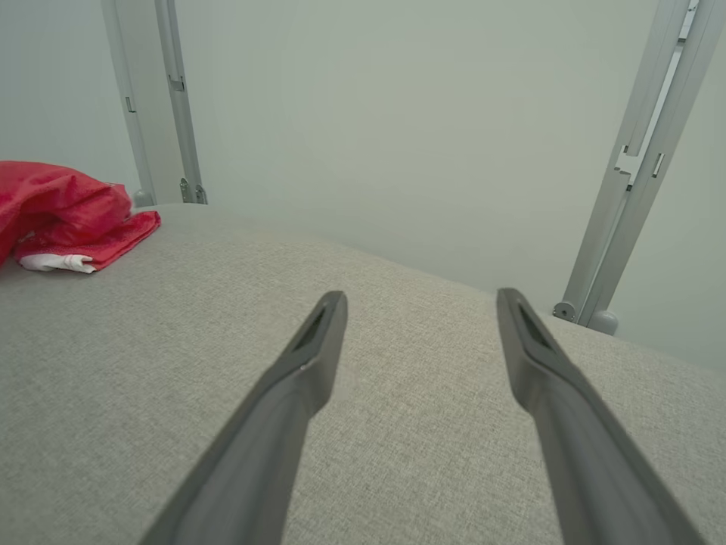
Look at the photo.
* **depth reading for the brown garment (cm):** not in the image
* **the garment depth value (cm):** 39.2
